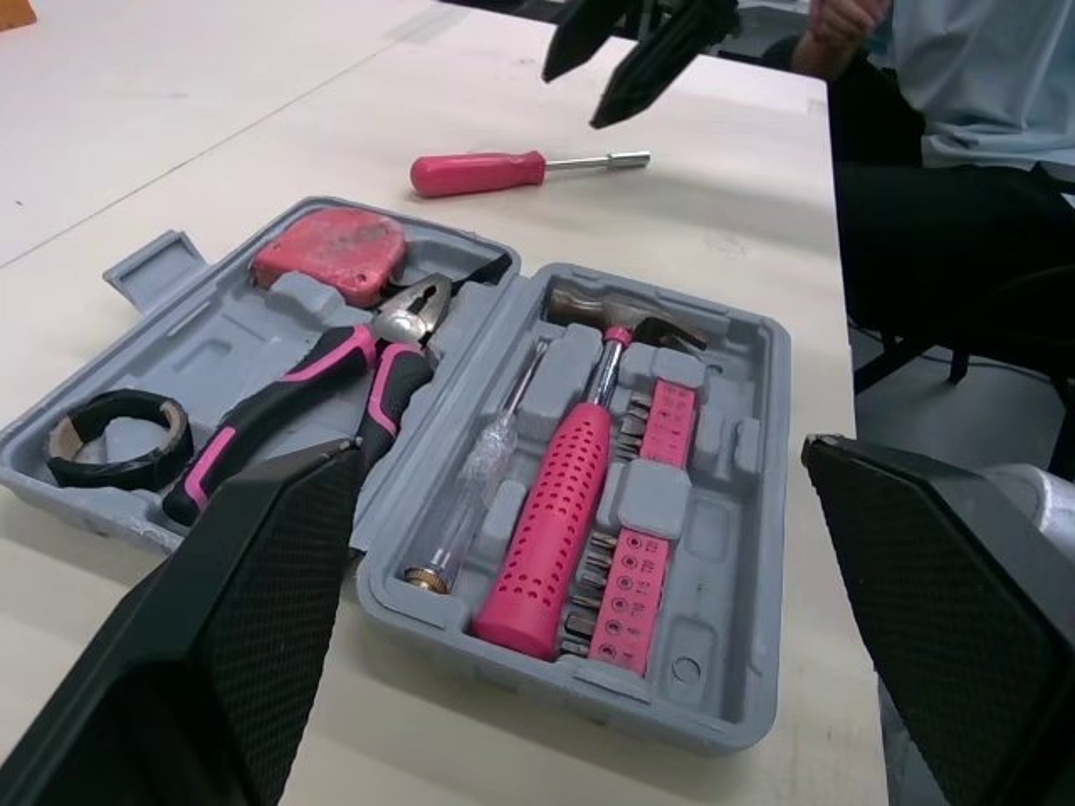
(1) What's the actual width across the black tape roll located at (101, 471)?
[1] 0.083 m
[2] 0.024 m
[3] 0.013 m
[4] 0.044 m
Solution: 4
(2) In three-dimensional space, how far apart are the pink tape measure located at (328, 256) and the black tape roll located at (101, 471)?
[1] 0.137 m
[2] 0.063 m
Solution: 1
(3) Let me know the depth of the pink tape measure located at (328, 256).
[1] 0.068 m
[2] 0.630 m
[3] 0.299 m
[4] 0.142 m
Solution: 3
